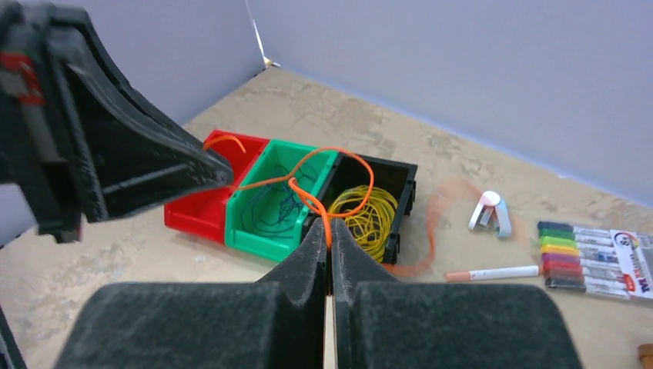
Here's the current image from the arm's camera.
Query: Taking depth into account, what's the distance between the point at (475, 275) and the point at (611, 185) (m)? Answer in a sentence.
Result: That's roughly 0.265m.
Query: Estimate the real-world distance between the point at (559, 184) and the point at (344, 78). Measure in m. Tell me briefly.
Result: approx 0.463m
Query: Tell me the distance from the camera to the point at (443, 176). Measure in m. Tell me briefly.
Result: 0.557m or so.
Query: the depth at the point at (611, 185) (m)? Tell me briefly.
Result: Around 0.492m.
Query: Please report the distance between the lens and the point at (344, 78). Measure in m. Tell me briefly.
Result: Depth: 0.740m.
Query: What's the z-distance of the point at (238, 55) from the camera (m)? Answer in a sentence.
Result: It's 0.840m away.
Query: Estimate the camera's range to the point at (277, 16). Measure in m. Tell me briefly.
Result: Maybe 0.757m.
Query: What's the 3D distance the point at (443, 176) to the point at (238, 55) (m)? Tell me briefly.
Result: ~0.599m
